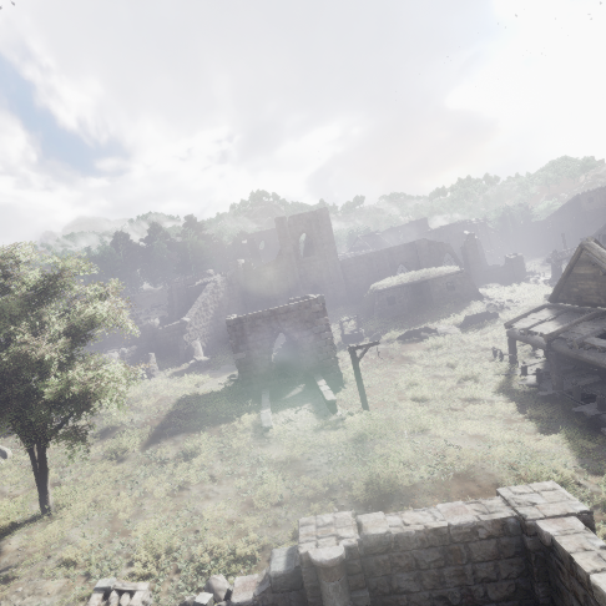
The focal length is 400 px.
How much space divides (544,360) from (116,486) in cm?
2279

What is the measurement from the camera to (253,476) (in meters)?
15.0

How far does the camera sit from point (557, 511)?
8485mm

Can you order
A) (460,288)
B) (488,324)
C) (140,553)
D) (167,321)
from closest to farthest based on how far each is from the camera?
(140,553) → (488,324) → (460,288) → (167,321)

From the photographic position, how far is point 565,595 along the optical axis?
25.8ft

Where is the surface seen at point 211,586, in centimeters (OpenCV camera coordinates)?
(-234, 716, 982)

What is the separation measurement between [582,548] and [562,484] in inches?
217

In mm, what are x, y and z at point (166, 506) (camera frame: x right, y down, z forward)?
(-4987, 7405, 14036)

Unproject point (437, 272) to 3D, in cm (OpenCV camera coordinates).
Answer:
(1218, -276, 3788)

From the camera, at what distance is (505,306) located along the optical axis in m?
33.5

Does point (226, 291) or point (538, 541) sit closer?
point (538, 541)

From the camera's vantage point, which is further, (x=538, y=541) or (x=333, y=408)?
(x=333, y=408)

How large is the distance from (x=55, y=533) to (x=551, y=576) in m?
14.1

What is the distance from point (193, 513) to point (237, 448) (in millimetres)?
3685

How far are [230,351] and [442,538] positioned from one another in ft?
100.0

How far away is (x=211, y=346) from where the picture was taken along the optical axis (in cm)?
3816

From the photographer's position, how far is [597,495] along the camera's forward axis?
11.7 meters

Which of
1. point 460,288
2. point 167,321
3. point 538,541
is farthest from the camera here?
point 167,321

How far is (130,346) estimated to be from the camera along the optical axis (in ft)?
126

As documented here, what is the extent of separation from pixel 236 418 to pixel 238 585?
1009 centimetres

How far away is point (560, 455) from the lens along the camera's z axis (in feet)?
45.1

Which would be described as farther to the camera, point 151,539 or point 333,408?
point 333,408

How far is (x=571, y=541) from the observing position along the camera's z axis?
770cm
